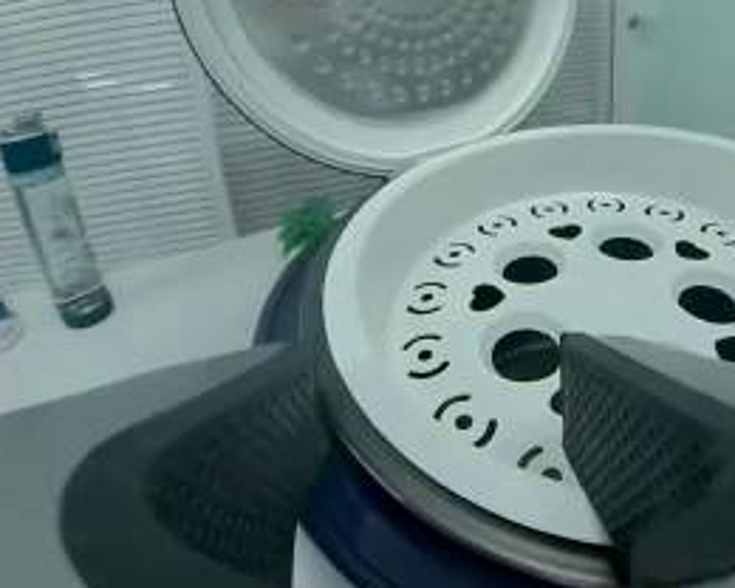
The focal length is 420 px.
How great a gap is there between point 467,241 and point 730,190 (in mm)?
114

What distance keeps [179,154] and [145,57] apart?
0.686ft

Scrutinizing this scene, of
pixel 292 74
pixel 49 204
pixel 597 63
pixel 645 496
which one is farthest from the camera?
pixel 597 63

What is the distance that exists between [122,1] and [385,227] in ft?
2.88

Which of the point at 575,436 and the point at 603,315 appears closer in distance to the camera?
the point at 575,436

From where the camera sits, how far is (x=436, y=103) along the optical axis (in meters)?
0.24

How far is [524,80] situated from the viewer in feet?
0.82

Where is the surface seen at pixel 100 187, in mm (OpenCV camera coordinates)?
(-579, -187, 861)

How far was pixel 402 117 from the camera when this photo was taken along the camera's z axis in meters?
0.24

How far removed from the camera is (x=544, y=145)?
166 millimetres

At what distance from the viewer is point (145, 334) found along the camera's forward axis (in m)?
0.52

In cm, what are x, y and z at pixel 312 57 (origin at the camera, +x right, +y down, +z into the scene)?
(-3.4, -12.2, 20.5)

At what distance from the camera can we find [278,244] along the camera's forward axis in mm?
661

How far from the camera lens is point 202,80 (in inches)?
30.78

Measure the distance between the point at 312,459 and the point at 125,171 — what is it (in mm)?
939

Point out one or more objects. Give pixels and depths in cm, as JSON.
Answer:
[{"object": "tray", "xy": [637, 275], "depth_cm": 14.5}]

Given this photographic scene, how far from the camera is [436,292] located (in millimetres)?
159

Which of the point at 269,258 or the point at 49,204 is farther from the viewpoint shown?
the point at 269,258
